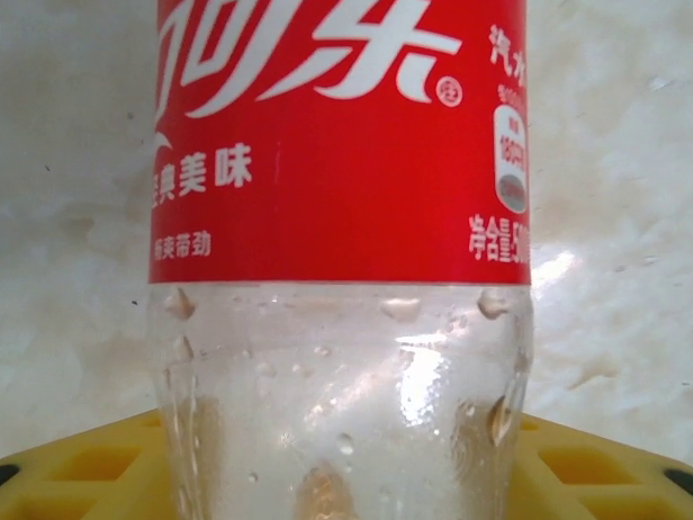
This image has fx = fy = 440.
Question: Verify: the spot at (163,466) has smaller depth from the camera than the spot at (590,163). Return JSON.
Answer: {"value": true}

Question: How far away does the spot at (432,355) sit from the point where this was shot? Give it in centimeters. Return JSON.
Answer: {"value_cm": 6.1}

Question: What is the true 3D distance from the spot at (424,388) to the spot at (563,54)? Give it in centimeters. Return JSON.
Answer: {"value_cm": 18.8}

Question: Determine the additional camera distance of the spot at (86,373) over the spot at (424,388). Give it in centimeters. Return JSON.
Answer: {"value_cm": 11.6}

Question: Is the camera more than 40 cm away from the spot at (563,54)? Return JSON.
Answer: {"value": false}

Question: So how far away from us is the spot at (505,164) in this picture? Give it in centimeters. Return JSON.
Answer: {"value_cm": 6.5}

